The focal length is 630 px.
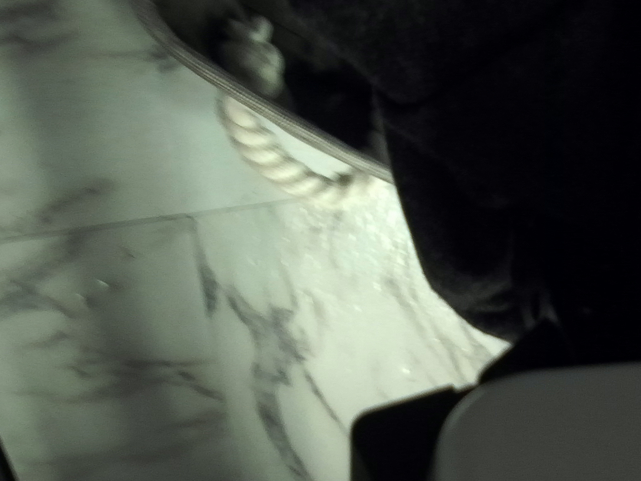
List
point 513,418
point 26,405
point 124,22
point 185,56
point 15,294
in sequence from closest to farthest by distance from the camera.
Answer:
point 513,418 → point 185,56 → point 124,22 → point 15,294 → point 26,405

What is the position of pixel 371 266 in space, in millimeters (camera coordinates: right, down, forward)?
(36, 18, 446)

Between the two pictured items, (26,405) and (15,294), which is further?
(26,405)

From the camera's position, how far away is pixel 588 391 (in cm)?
7.8

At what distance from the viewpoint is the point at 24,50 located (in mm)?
343

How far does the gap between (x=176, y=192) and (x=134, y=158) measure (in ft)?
0.10

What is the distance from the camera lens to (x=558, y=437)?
0.07m

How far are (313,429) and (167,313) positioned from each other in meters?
0.16

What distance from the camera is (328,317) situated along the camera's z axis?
46.0 centimetres

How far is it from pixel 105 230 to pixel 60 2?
0.13m

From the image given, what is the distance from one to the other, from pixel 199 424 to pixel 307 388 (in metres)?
0.08

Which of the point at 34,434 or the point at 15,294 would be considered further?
the point at 34,434

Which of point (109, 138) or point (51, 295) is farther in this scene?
point (51, 295)

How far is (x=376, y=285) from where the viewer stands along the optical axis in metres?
0.45

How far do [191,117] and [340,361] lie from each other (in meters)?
0.21

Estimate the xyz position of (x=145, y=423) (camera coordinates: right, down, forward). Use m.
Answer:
(-0.126, 0.132, 0.475)

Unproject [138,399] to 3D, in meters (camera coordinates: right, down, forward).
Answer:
(-0.128, 0.112, 0.463)

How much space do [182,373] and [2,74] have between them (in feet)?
0.74

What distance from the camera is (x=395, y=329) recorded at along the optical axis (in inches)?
18.73

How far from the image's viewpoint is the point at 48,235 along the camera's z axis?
39.3 centimetres

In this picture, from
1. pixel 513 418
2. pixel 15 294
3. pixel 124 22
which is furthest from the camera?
pixel 15 294

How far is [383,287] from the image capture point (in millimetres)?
456

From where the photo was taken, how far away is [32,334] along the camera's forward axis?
1.387 feet
